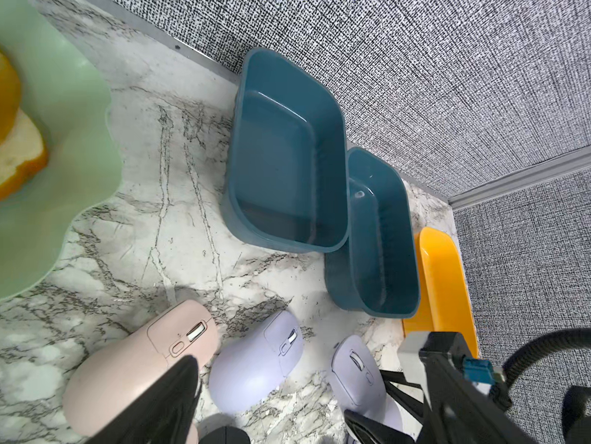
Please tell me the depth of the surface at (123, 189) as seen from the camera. About 24.2 centimetres.
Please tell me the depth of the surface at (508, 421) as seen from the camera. About 6.0 centimetres.
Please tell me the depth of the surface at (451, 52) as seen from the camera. About 36.5 centimetres.
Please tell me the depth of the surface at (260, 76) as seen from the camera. About 34.1 centimetres.
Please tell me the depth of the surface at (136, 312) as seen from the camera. About 22.3 centimetres.
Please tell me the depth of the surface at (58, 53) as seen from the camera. About 19.3 centimetres.
